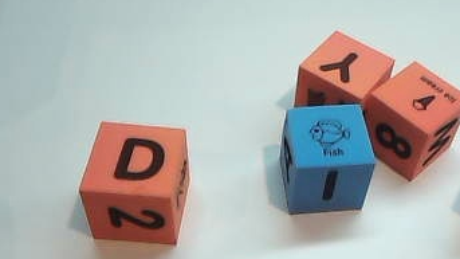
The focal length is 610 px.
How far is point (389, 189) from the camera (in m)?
0.423
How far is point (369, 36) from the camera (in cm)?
53.0
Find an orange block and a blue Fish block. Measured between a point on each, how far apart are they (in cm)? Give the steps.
Orange block: at (136, 181), depth ≈ 34.1 cm
Blue Fish block: at (326, 149), depth ≈ 37.4 cm
Offset in the image plane ≈ 10.8 cm
Depth offset = 37.4 - 34.1 = 3.3 cm
Distance = sqrt(offset in the image plane^2 + depth offset^2) = sqrt(10.8^2 + 3.3^2) = 11.3 cm
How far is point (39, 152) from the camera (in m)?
0.409
